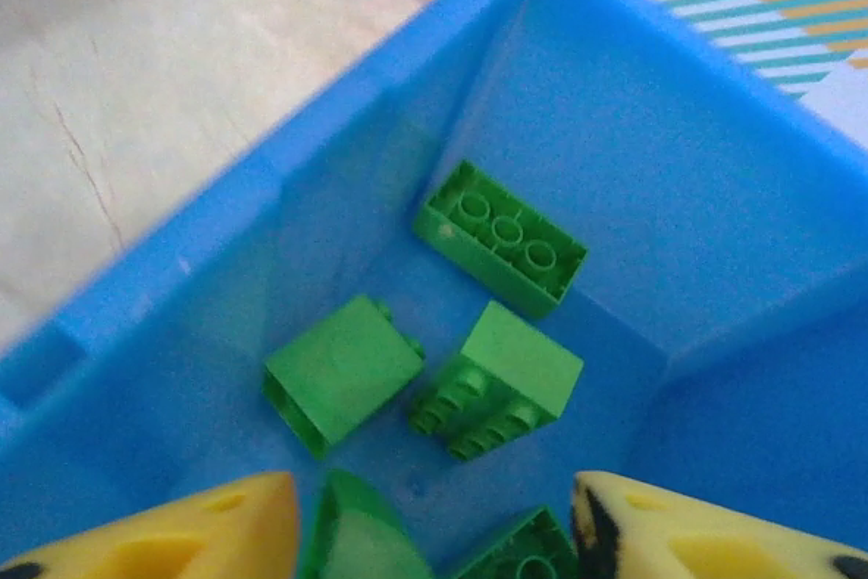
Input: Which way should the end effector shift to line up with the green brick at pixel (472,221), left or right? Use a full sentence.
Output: The green brick at pixel (472,221) lies to the gripper's right.
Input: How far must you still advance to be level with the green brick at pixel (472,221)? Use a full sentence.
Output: The green brick at pixel (472,221) lies ahead of the gripper tips, along the gripper axis, by 6 in.
